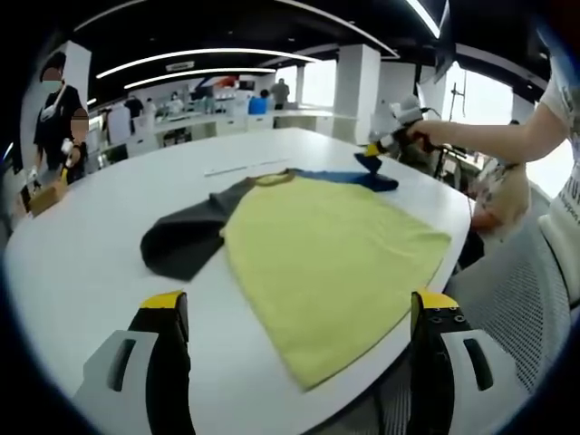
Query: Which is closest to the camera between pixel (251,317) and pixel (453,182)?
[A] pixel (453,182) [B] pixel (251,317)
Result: B
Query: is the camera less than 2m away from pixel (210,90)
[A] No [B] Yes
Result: A
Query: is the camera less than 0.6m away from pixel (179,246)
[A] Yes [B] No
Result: A
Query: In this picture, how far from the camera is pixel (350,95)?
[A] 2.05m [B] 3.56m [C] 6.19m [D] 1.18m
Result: B
